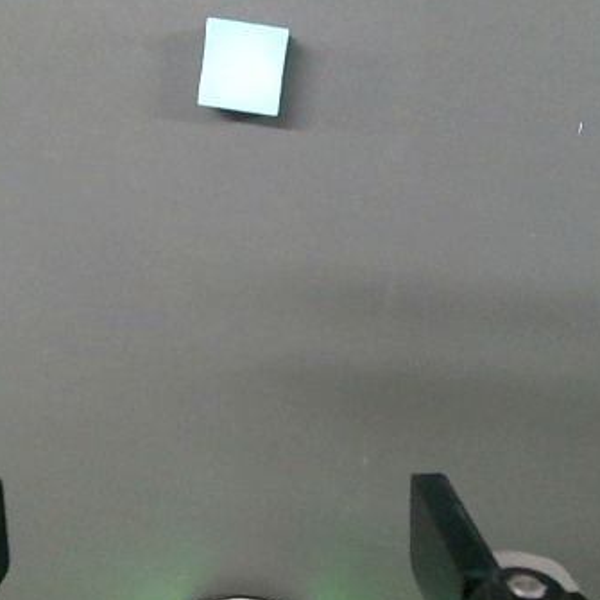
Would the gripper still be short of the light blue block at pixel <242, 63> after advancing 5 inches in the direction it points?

Yep.

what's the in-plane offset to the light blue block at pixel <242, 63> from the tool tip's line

Right: 0 inches, up: 7 inches.

